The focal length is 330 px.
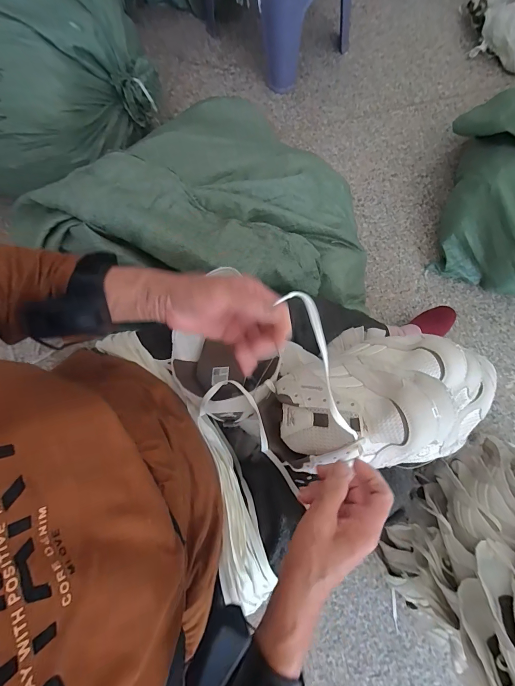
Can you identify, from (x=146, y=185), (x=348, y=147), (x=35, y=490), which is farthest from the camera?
(x=348, y=147)

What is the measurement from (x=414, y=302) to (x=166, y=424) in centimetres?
77.4

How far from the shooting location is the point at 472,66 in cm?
100.7

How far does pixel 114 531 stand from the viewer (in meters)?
0.288

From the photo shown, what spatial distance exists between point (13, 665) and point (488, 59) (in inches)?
66.36

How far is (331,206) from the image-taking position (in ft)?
2.368

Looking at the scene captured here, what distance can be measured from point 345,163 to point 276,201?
47.3 cm

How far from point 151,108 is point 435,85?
3.019 ft

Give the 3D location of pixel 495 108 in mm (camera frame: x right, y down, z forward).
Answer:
(621, -611, 751)

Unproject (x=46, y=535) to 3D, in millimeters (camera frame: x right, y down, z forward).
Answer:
(-134, 124, 244)

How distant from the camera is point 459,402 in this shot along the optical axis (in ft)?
1.305

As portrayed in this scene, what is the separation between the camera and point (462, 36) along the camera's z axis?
101.4cm

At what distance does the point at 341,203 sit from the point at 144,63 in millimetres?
629

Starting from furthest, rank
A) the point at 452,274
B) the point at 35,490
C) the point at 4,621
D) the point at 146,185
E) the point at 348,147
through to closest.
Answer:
the point at 348,147
the point at 452,274
the point at 146,185
the point at 35,490
the point at 4,621

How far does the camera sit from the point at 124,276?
33.3cm

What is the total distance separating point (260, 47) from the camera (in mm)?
979

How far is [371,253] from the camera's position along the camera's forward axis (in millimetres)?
938

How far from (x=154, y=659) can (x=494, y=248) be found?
3.085ft

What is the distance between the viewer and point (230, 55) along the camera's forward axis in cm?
107.5

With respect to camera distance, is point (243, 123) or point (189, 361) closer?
point (189, 361)

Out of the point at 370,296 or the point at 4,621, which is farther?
the point at 370,296

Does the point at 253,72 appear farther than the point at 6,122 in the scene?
Yes

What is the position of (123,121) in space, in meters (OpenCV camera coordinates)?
(-0.343, -0.594, 0.891)
